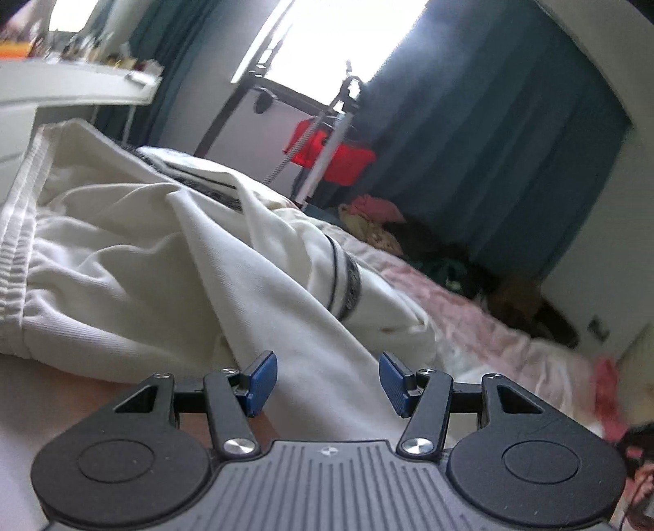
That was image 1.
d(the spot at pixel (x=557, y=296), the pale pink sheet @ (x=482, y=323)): 1.55 m
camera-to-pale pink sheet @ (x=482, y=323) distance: 0.67 m
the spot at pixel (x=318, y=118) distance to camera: 1.07 m
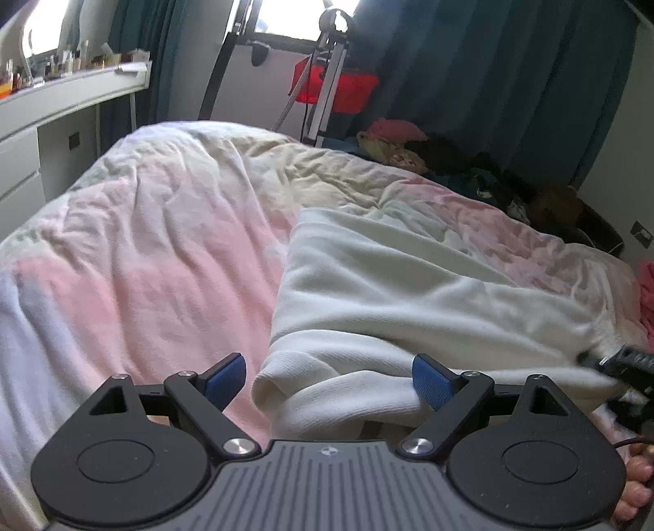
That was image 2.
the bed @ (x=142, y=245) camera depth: 0.28 m
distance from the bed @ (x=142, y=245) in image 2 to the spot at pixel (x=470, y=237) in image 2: 0.54 m
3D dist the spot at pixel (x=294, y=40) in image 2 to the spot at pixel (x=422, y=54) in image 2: 0.71 m
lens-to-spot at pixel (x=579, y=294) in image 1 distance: 1.48 m
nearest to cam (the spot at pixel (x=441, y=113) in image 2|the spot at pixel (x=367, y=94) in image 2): the spot at pixel (x=367, y=94) in image 2
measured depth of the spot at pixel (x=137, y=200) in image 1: 0.23 m
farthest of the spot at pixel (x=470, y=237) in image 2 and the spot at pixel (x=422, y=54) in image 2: the spot at pixel (x=422, y=54) in image 2
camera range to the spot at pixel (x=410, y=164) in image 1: 1.56 m
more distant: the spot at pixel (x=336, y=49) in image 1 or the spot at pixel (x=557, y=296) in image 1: the spot at pixel (x=557, y=296) in image 1
